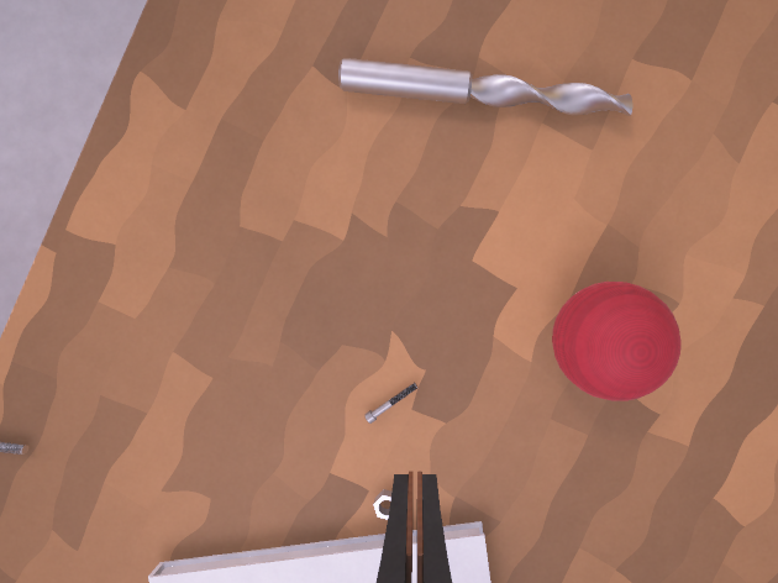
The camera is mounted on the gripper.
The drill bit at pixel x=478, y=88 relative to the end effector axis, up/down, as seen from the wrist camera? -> The drill bit at pixel x=478, y=88 is 104 millimeters up.
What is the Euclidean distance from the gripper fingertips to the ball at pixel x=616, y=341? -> Around 83 millimeters, I'd say.
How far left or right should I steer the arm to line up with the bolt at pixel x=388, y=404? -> I'd say 11 millimeters to the left.
